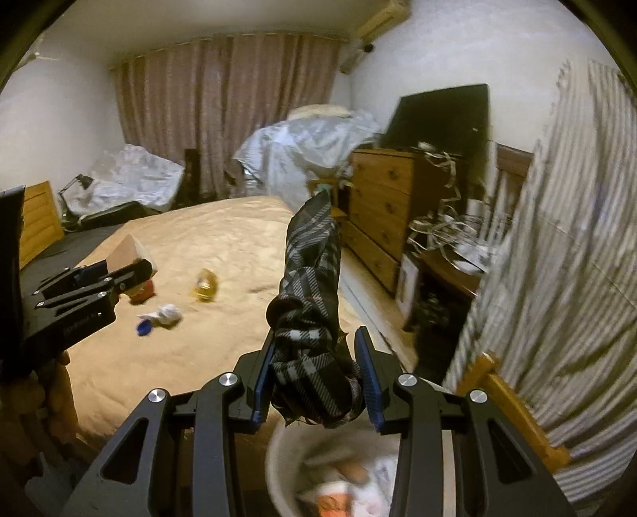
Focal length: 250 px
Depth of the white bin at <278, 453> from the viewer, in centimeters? Maybe 22.1 centimeters.
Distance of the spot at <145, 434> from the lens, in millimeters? 47 millimeters.
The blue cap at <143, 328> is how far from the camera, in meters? Roughly 0.416 meters.
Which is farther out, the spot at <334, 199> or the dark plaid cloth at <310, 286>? The spot at <334, 199>, it's more distant.
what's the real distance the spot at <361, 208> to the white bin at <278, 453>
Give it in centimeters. Estimated: 169.3 centimeters.
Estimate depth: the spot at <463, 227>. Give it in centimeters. Approximately 100.0 centimeters.
